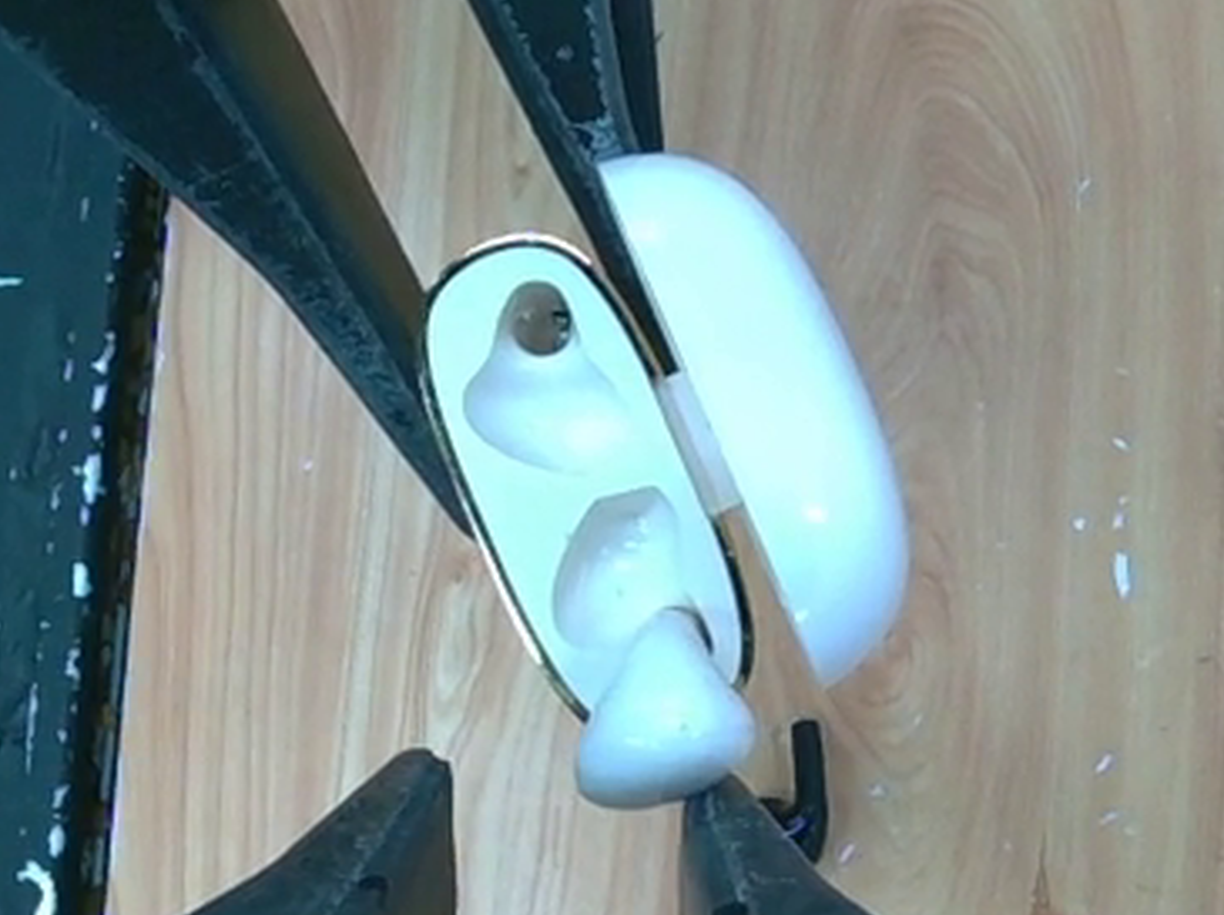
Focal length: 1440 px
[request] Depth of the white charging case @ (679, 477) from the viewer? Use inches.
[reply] 5.6 inches.
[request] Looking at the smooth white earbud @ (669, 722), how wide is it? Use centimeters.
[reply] 1.5 centimeters.
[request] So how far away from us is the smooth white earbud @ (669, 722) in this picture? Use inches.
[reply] 5.1 inches.
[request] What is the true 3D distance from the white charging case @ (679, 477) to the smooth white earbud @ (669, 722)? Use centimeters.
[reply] 2.6 centimeters.
